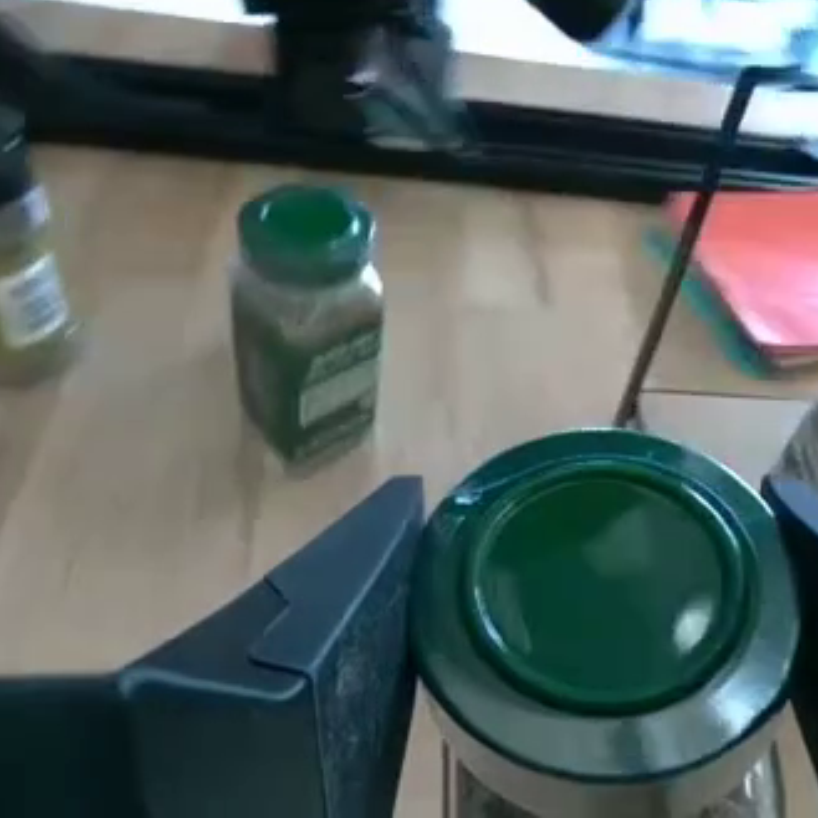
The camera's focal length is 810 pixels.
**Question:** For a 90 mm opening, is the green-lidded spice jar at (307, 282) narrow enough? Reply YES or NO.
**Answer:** YES.

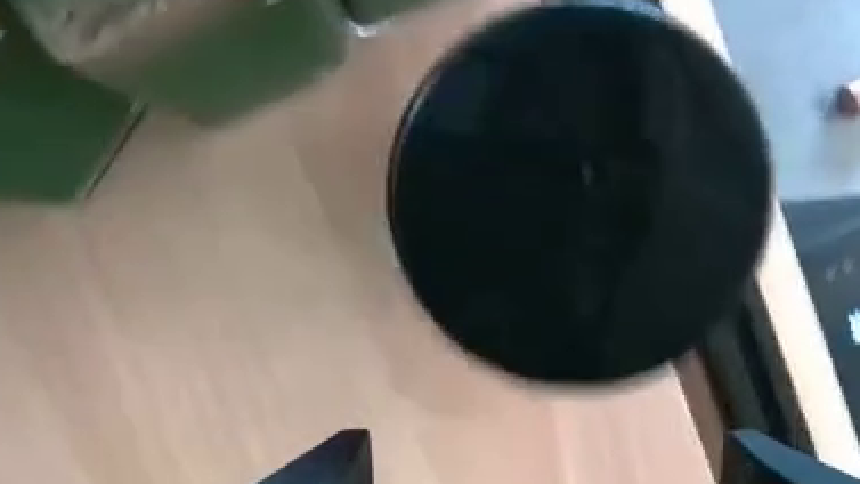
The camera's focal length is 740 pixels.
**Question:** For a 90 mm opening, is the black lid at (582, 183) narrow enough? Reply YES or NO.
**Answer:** YES.

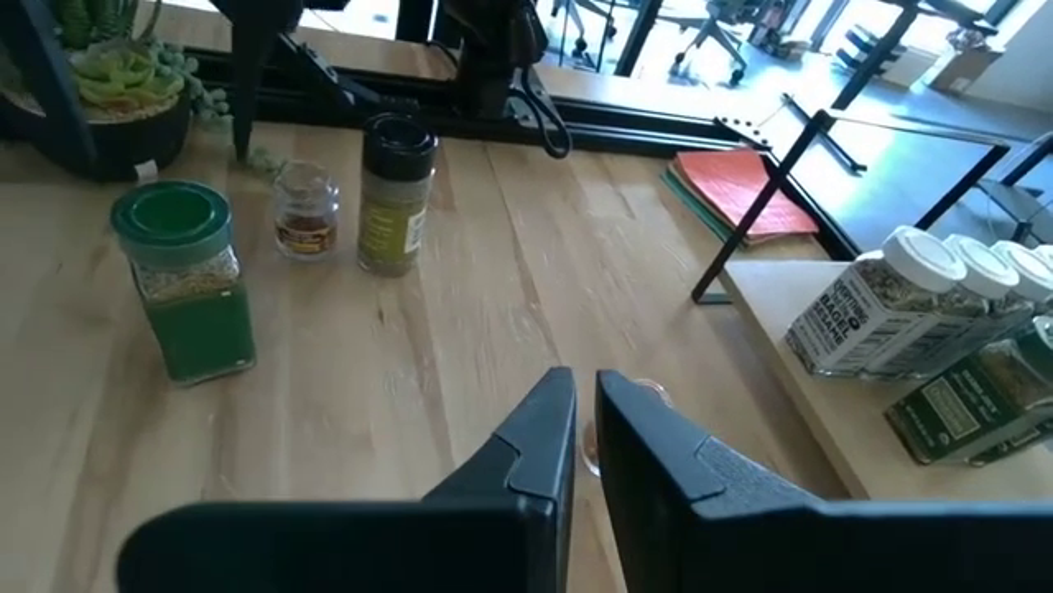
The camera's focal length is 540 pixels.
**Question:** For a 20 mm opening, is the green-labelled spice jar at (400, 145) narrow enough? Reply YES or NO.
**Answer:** NO.

